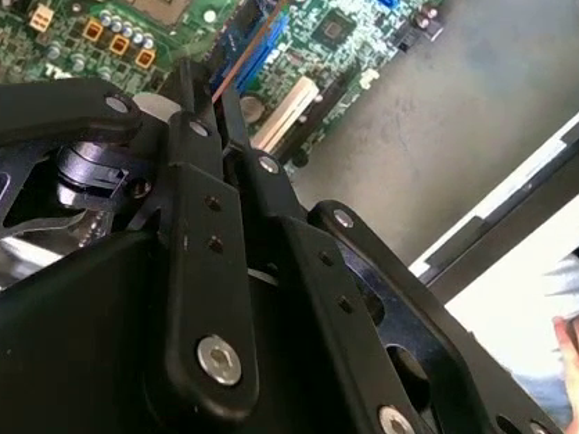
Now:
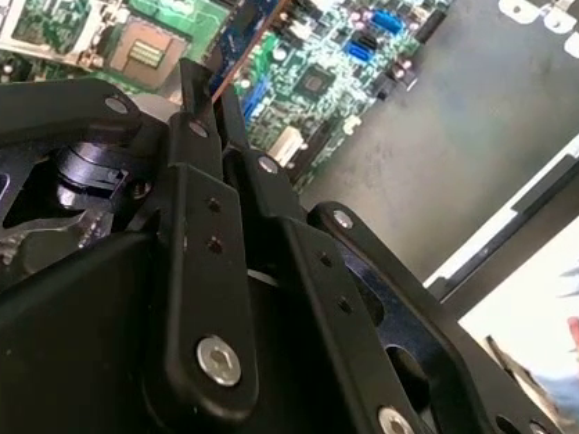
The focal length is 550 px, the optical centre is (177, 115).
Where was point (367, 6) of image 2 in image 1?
out of view
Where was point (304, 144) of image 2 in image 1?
[318, 96]
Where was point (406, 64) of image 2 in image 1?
[431, 13]
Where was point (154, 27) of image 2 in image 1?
out of view
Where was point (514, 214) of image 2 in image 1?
[561, 147]
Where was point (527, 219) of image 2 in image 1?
[575, 154]
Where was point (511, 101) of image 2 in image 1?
[551, 42]
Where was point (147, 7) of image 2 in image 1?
out of view
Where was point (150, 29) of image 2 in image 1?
out of view
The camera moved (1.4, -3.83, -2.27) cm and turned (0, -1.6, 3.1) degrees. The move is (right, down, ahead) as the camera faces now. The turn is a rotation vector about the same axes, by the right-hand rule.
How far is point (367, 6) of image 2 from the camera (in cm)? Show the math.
Match in image 1: out of view, so can't triangulate
Depth by eye: about 34.2 cm
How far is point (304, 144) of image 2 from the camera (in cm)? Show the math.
Match in image 1: (318, 96)
Lens distortion: small
Without the rotation = (318, 96) rotated by (0, 1.6, -3.1) degrees = (333, 88)
Shift in y = 88 - 144 = -56 px
Pixels from centre = 88 - 115 = -27 px
Depth = (focal length * move down - pixels from centre * move ahead) / shift = (550 * (-3.83) - (-27) * (-2.27)) / (-56) = (-2106.5 - 61.29) / (-56) = -2167.79 / (-56) = 38.7 cm
